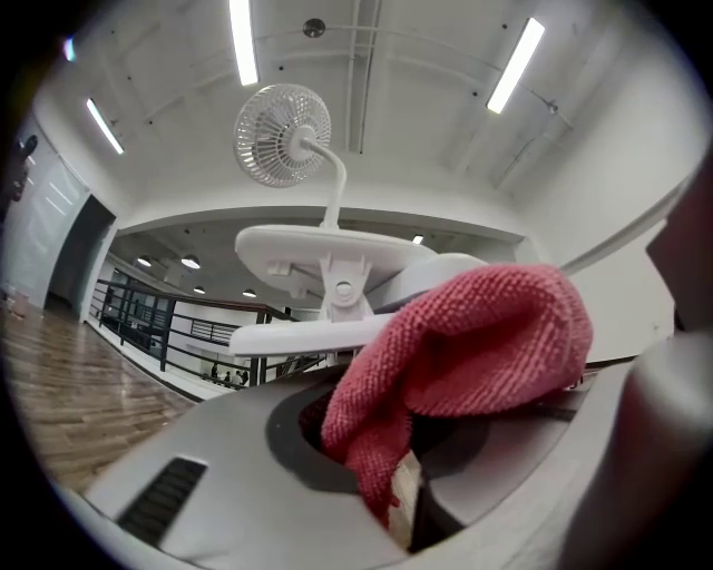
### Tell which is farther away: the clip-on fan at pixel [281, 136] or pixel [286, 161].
Of the clip-on fan at pixel [281, 136] and pixel [286, 161], the camera is farther from pixel [286, 161].

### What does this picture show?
A fisheye view of a large indoor space with a wood-look floor and dark railing, with a white clip-on fan and a bunched pinkish-red cloth close to the camera.

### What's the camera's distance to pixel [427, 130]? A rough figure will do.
The camera is separated from pixel [427, 130] by 6 feet.

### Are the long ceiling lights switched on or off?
Switched on

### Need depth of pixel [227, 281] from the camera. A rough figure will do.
The depth at pixel [227, 281] is 17 feet.

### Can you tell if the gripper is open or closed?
It isn't clear from this view whether the gripper is open or closed.

